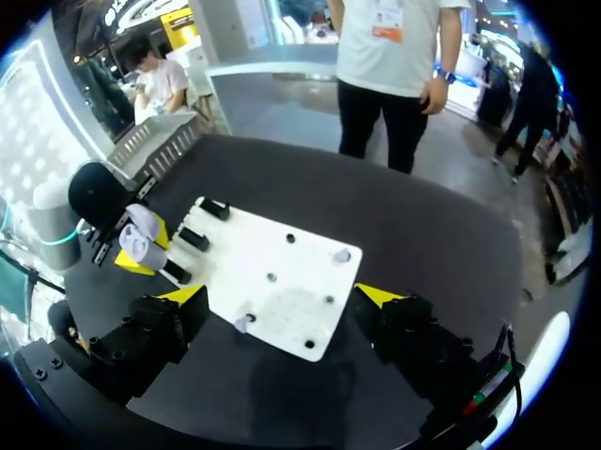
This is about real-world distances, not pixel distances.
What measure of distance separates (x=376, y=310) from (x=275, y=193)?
272mm

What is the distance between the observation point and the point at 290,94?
53.58 inches

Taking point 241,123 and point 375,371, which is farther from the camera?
point 241,123

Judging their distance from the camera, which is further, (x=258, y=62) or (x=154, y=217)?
(x=258, y=62)

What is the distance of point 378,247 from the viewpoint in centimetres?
25.4

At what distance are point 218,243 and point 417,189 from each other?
342 mm

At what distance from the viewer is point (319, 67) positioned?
28.62 inches

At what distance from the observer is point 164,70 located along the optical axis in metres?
0.909

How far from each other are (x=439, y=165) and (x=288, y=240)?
4.859ft

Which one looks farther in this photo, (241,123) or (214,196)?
(241,123)

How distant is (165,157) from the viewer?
1.305 feet

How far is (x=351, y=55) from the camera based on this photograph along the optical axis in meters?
0.464

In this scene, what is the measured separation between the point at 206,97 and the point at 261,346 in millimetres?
2328

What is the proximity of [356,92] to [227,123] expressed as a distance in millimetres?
1297

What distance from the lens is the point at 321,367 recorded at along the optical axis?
188mm

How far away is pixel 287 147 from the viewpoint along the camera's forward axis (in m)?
0.390

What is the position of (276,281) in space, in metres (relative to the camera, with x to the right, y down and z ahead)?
(-0.017, 0.081, 0.249)

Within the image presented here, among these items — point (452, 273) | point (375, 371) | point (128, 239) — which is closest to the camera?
point (128, 239)

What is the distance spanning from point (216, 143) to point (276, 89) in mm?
1244

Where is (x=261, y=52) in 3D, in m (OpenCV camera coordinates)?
(-0.160, -0.948, 0.826)

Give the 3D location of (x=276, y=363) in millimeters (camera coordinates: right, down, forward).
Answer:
(-16, 177, 197)

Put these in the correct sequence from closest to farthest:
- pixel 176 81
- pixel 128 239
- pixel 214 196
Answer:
1. pixel 128 239
2. pixel 214 196
3. pixel 176 81

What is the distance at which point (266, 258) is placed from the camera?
0.269m
